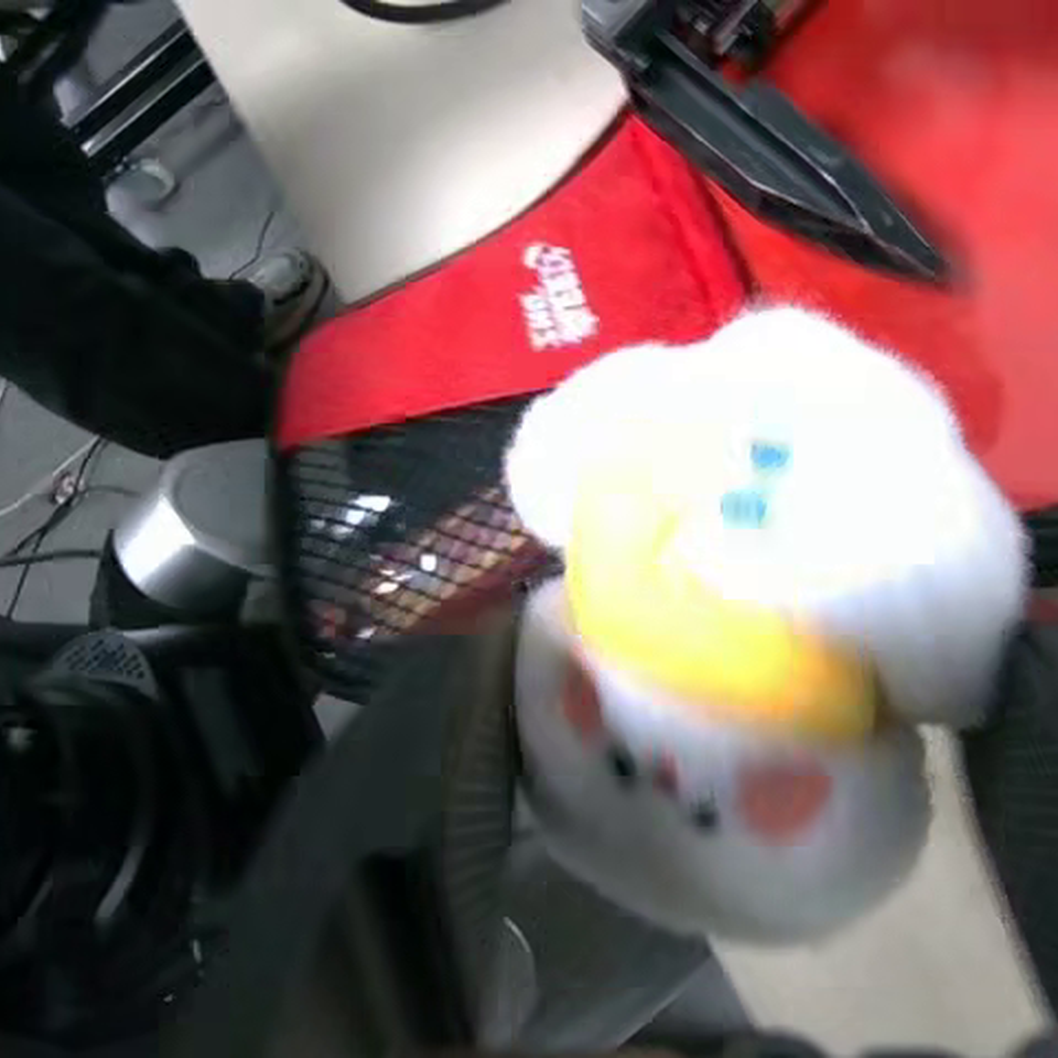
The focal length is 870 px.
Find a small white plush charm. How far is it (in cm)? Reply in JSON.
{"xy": [792, 589], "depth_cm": 7.9}
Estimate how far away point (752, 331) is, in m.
0.10
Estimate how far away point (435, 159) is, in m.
0.27
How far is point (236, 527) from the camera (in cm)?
39.3
